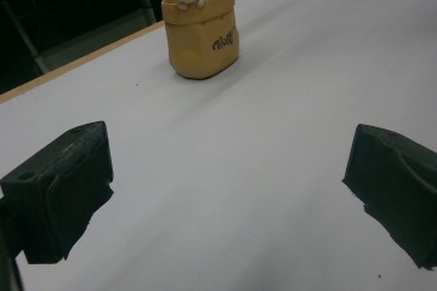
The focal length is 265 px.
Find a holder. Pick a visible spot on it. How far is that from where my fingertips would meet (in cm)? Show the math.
Where the fingertips would meet: pixel (233, 150), depth ≈ 11.2 cm
Holder: pixel (202, 37), depth ≈ 26.3 cm
Ahead = object depth - fingertip depth = 26.3 - 11.2 = 15.1 cm
Right of the fingertips ≈ -1.8 cm
Down from the fingertips ≈ -11.1 cm
Total distance = √(ahead² + right² + down²) = √(15.1² + (-1.8)² + (-11.1)²) = 18.8 cm
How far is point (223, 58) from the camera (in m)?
0.29
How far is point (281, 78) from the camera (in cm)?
26.9
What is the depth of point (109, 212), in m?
0.18
